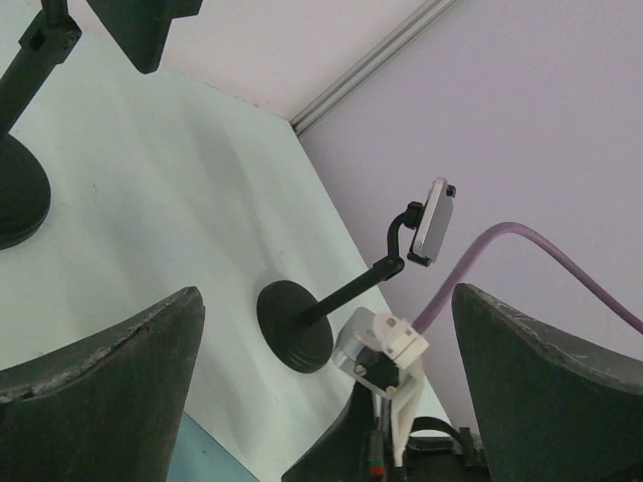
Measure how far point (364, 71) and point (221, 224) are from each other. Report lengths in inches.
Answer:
19.7 inches
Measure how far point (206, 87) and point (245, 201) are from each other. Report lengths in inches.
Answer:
8.7 inches
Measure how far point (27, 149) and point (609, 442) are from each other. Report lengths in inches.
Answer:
15.8 inches
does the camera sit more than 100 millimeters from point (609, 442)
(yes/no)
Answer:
no
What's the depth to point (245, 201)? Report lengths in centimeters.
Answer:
58.2 centimeters
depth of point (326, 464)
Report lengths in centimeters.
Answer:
32.0 centimeters
